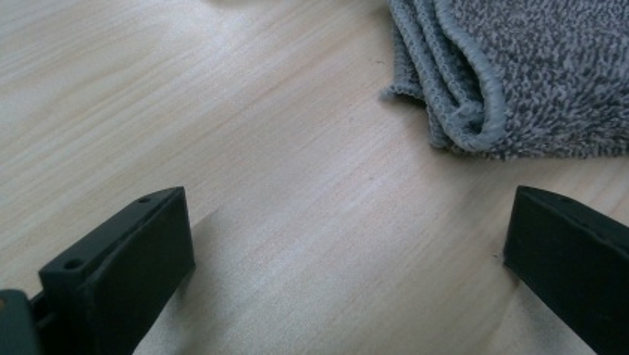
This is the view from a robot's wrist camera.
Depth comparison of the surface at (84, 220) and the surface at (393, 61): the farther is the surface at (393, 61).
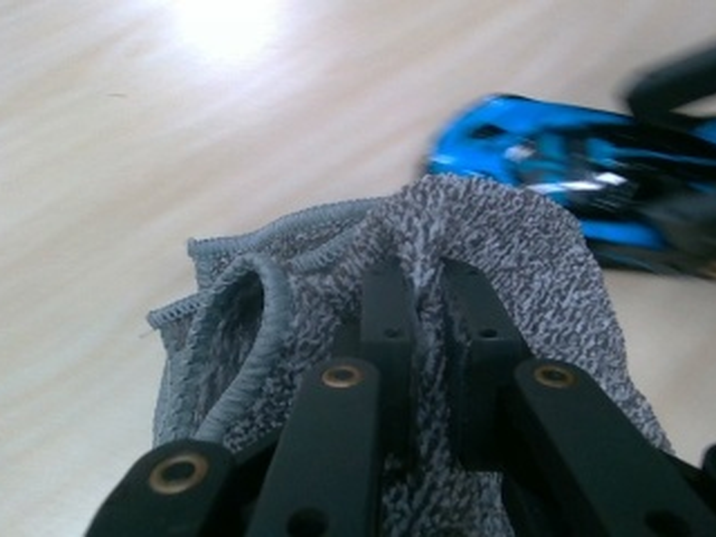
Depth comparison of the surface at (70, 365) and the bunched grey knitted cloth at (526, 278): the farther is the surface at (70, 365).
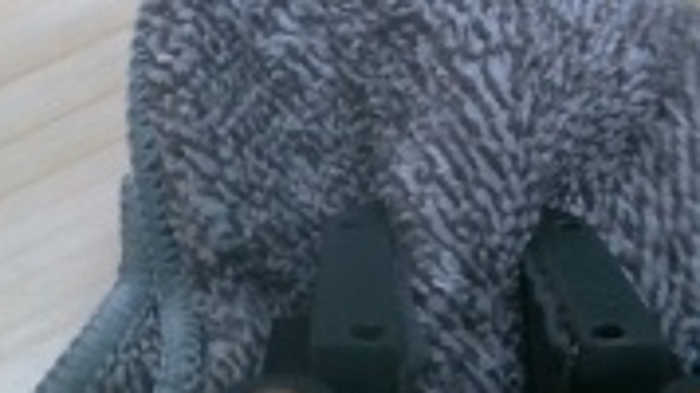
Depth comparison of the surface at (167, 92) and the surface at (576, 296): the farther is the surface at (167, 92).
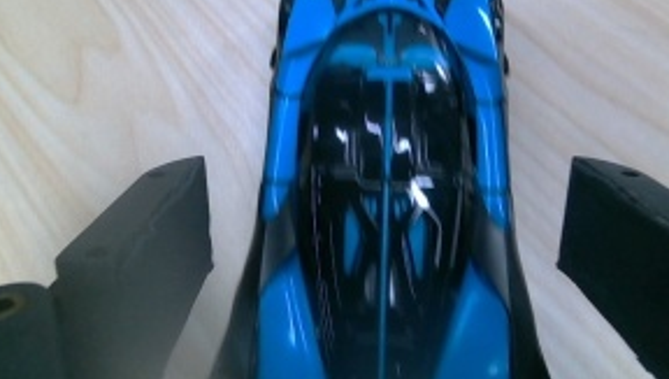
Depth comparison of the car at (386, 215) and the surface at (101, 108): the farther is the surface at (101, 108).
